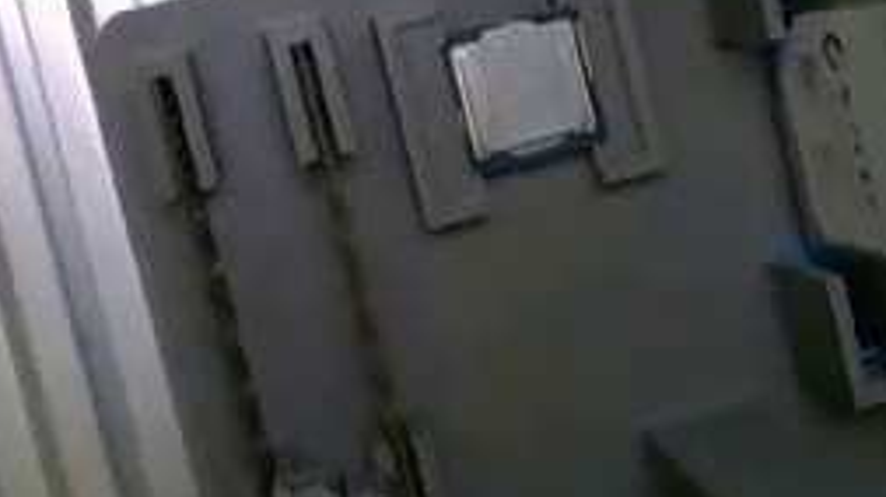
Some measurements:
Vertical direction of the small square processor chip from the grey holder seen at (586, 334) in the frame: up
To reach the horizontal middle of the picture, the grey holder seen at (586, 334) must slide left.
